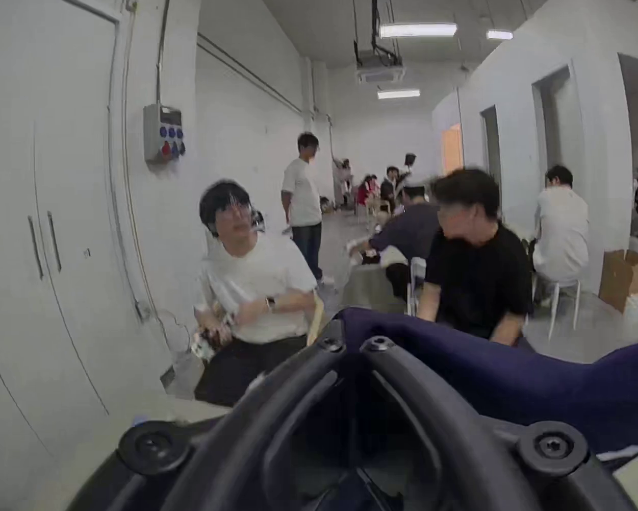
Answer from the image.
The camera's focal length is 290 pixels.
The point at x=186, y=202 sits 2089 millimeters from the camera.
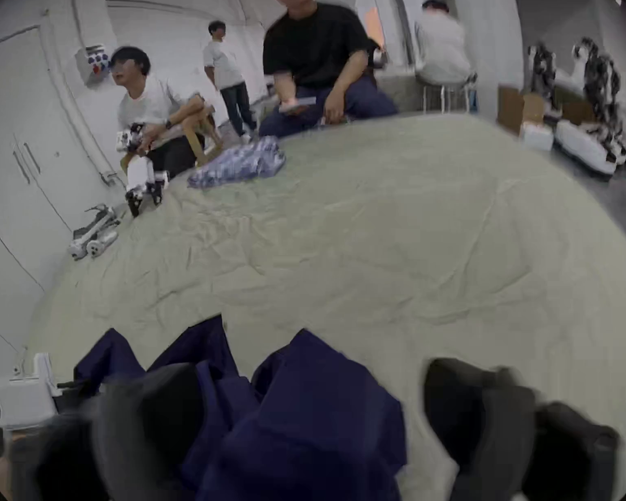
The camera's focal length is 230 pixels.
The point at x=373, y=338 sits 212 millimeters from the camera.
